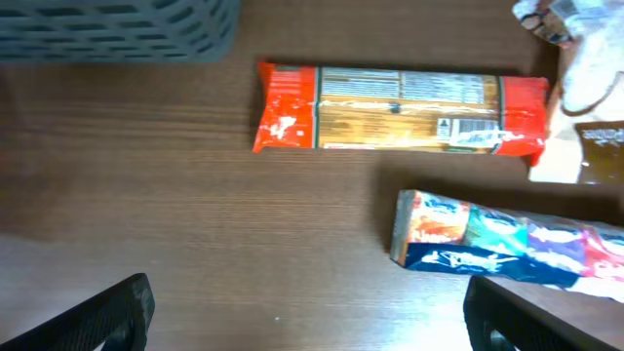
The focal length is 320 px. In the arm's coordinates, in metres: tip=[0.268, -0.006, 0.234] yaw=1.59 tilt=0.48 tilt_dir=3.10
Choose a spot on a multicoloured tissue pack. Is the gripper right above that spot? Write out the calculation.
Multicoloured tissue pack: at (458, 237)
Spot straight below the gripper: (303, 218)
Error right in the picture: about 0.137 m
Error up in the picture: about -0.011 m
Picture right, in the arm's axes = (cos(yaw), sin(yaw)) = (cos(1.59), sin(1.59)) = (-0.019, 1.000)
Picture up, in the arm's axes = (-sin(yaw), cos(yaw)) = (-1.000, -0.019)
Move = error right * picture right + error up * picture up = 0.137 * (-0.019, 1.000) + (-0.011) * (-1.000, -0.019) = (0.008, 0.137) m
New position = tip + move = (0.268, -0.006) + (0.008, 0.137) = (0.276, 0.131) m
Distance to move = sqrt(0.008^2 + 0.137^2) = 0.137 m
Lined up (within 0.02 m)? 0.137 >= 0.02, so no
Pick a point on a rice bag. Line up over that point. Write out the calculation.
Rice bag: at (336, 107)
Spot straight below the gripper: (303, 218)
Error right in the picture: about 0.032 m
Error up in the picture: about 0.110 m
Picture right, in the arm's axes = (cos(yaw), sin(yaw)) = (cos(1.59), sin(1.59)) = (-0.019, 1.000)
Picture up, in the arm's axes = (-sin(yaw), cos(yaw)) = (-1.000, -0.019)
Move = error right * picture right + error up * picture up = 0.032 * (-0.019, 1.000) + 0.110 * (-1.000, -0.019) = (-0.111, 0.030) m
New position = tip + move = (0.268, -0.006) + (-0.111, 0.030) = (0.157, 0.024) m
Distance to move = sqrt((-0.111)^2 + 0.030^2) = 0.115 m
Lined up before moving (within 0.02 m)? 0.115 >= 0.02, so no
